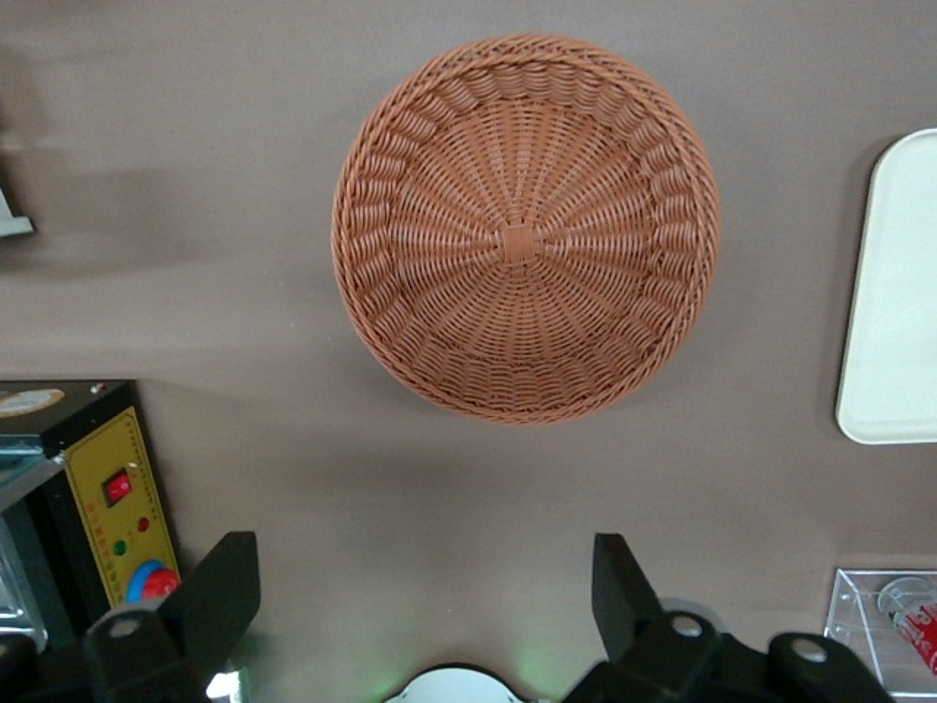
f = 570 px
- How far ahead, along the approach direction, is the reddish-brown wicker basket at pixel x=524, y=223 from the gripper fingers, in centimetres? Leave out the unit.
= 32.6
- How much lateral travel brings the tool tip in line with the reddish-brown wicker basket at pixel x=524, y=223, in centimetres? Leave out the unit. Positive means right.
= +5.7
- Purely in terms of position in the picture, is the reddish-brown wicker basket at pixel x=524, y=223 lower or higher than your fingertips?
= higher
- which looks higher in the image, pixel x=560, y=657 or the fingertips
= the fingertips
